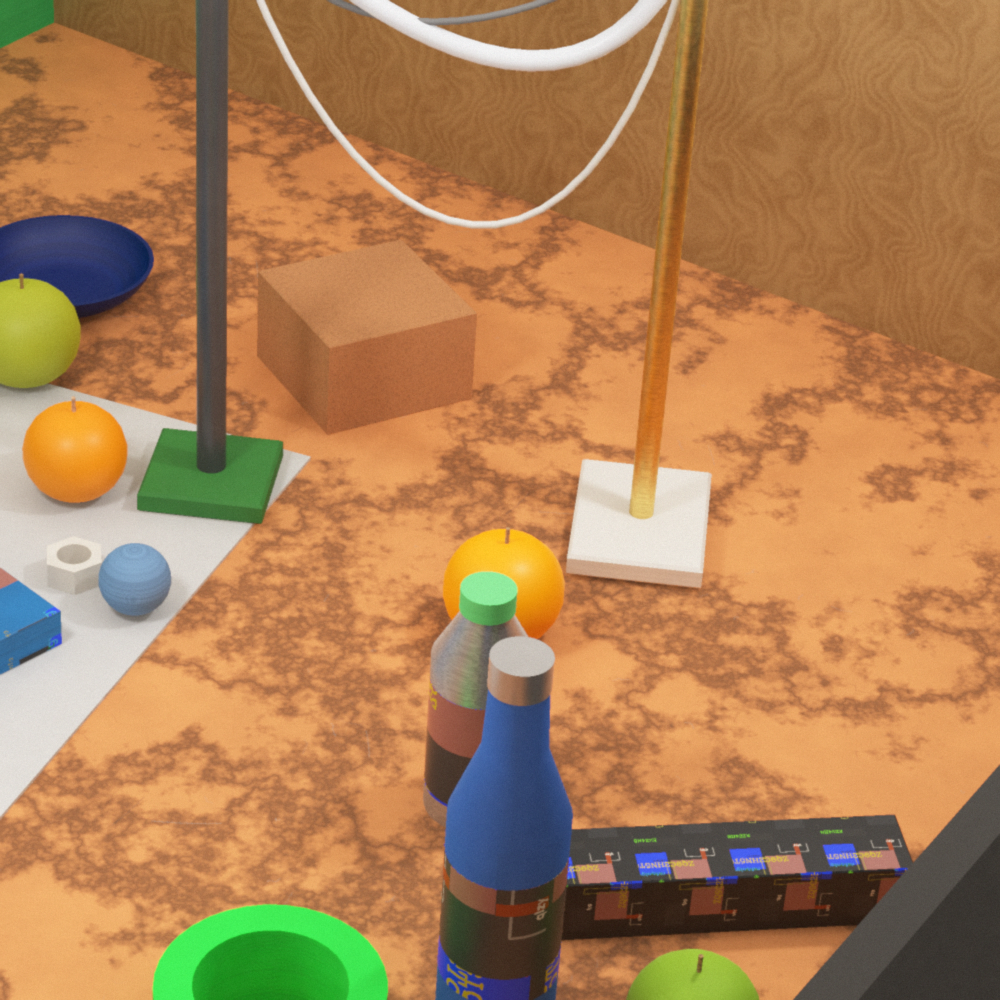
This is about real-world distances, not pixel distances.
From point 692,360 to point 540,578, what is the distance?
0.362m

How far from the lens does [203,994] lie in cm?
142.5

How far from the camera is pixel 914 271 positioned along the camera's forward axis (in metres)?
1.993

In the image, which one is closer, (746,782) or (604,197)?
(746,782)

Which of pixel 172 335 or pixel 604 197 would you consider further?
pixel 604 197

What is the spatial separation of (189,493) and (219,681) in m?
0.168

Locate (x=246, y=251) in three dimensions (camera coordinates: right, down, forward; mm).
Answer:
(-182, -178, 2078)

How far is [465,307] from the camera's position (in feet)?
6.229

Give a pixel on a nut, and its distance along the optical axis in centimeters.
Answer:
[73,565], 171.9 centimeters

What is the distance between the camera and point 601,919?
1500 mm

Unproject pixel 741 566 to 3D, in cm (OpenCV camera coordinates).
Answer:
(14.9, 4.1, 179.2)

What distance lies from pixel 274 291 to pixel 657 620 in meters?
0.361

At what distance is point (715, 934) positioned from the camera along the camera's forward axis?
151.6cm

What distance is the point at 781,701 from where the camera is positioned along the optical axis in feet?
5.519

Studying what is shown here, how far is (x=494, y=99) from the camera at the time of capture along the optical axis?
2.139m

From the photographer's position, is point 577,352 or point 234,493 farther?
point 577,352

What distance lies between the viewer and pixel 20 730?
63.66 inches

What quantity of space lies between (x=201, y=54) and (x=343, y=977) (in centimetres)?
54.9
